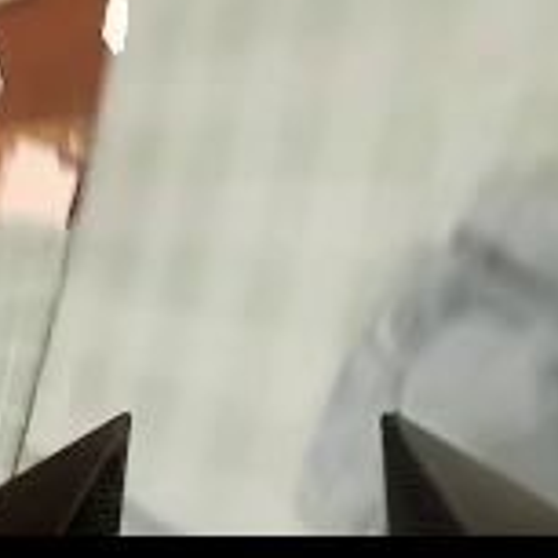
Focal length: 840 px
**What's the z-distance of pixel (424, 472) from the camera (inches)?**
6.4in

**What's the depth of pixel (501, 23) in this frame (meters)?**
0.373m

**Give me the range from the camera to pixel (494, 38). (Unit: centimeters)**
37.4cm

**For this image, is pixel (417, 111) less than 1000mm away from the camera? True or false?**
true

